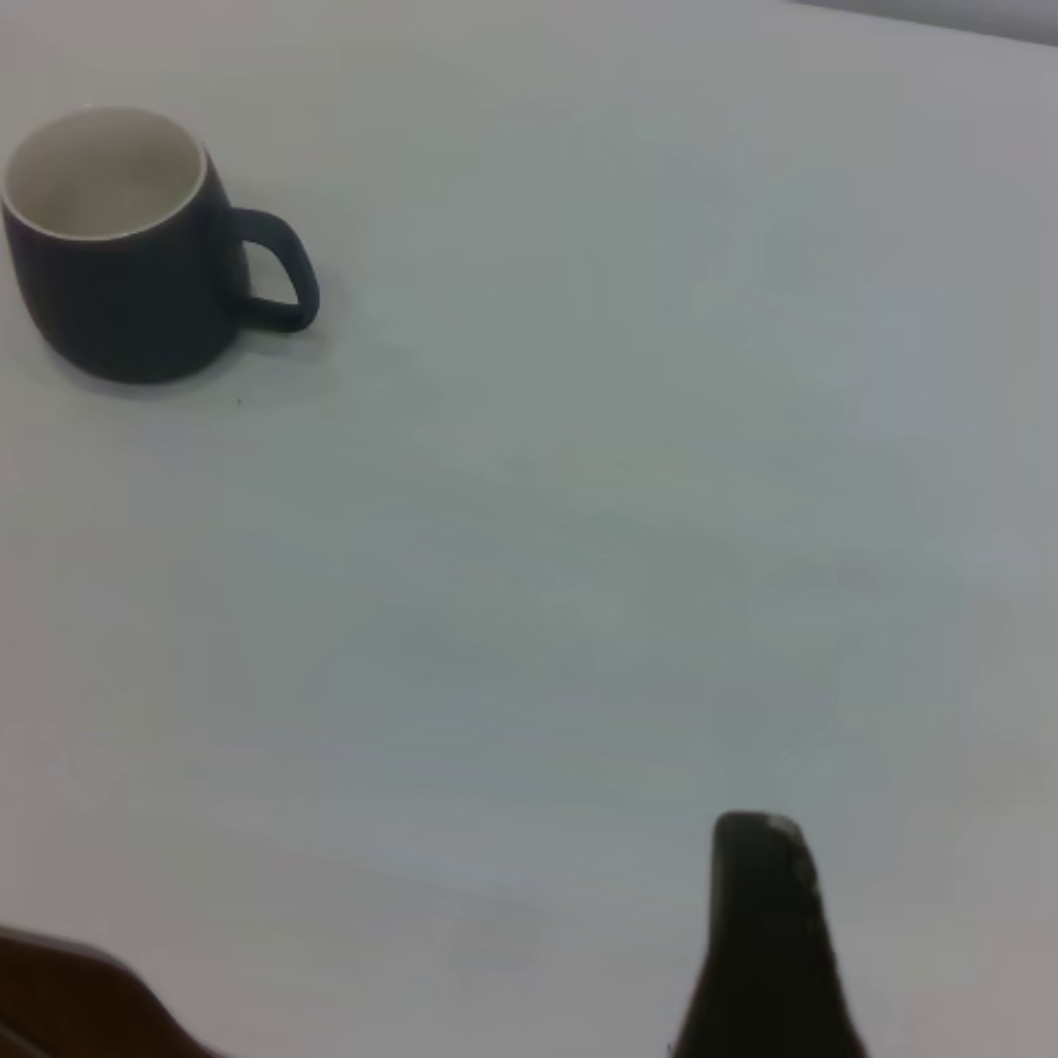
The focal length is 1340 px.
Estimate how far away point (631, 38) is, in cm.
71.9
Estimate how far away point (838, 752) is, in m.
0.504
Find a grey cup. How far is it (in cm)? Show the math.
Location: (122, 245)
Opposite edges: (96, 108), (202, 369)
Span in the image = sqrt((202 - 96)^2 + (369 - 108)^2) = 282 px
Real span ≈ 11.5 cm
Distance = focal length * real span / span in the image = 1340 * 11.5 / 282 = 54.6 cm
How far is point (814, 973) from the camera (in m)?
0.098
